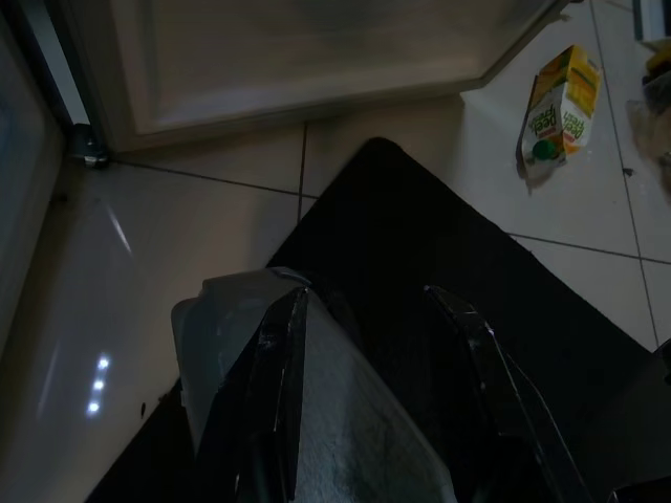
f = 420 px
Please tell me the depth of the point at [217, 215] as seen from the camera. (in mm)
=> About 470 millimeters from the camera.
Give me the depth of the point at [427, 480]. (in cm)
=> About 10.5 centimeters.
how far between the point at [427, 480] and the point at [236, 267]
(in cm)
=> Straight line: 38.4 centimeters.
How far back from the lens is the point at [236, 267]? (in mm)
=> Approximately 462 millimeters.
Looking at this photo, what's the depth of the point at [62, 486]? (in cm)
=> Roughly 35.4 centimeters.
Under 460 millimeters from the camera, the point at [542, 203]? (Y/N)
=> N
